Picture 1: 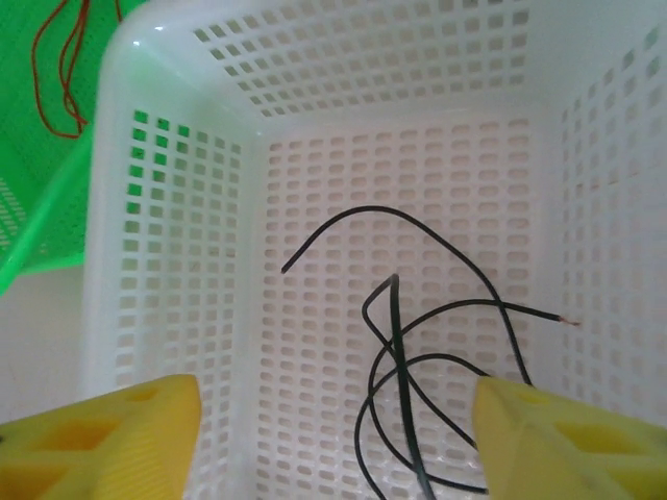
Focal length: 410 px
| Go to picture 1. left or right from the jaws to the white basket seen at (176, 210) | left |
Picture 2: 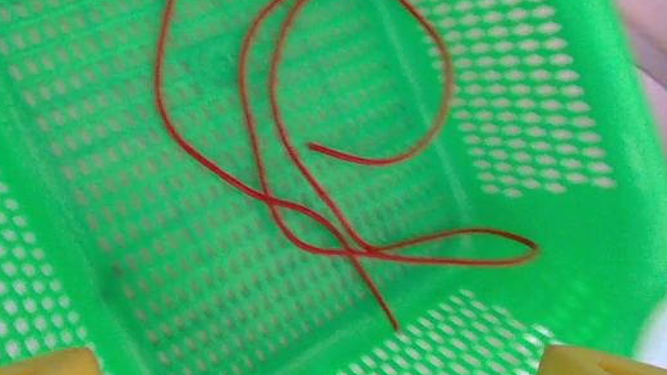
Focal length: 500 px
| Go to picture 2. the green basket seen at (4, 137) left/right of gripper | left |
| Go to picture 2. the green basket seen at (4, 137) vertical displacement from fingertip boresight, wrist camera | 0.3cm up |
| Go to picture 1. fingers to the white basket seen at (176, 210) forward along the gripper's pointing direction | 15.8cm |
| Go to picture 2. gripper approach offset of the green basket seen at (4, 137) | 11.8cm |
